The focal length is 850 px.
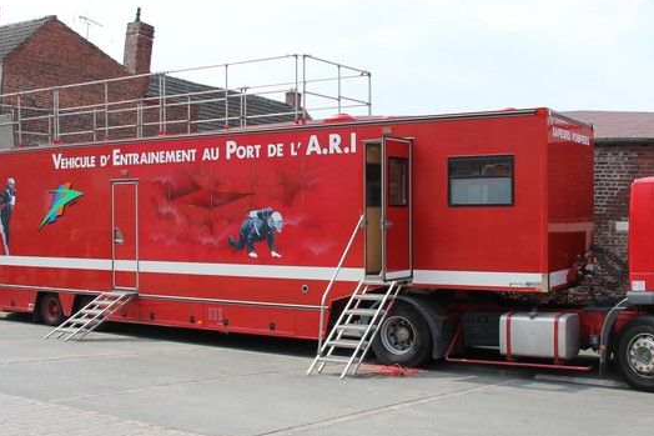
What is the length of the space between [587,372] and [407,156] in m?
3.89

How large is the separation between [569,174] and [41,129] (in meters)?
19.5

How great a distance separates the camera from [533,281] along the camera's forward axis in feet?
35.2

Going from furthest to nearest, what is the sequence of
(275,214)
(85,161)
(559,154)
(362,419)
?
(85,161), (275,214), (559,154), (362,419)

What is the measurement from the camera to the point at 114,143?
51.1ft

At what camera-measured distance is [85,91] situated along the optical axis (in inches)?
1143

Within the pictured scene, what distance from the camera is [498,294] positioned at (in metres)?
11.8

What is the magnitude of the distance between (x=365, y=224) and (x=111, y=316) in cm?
565

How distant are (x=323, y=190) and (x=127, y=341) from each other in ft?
16.3

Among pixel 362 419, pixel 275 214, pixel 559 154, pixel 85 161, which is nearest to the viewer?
pixel 362 419

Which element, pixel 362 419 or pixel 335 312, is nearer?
pixel 362 419

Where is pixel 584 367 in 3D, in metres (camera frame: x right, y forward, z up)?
(3.45, 11.12, -2.00)

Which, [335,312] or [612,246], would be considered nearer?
[335,312]

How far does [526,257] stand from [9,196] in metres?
11.4

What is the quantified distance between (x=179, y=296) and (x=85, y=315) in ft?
7.85

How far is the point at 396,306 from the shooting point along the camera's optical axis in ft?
39.2

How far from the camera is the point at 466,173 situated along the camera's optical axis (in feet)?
37.4

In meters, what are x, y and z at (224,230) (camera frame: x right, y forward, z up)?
(-1.66, 13.85, -0.20)

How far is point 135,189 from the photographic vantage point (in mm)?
15241

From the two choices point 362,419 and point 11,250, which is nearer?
point 362,419

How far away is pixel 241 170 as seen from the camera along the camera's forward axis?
13637mm

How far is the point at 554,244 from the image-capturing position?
11.0 metres

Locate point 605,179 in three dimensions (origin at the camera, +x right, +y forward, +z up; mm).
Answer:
(5111, 15279, 712)
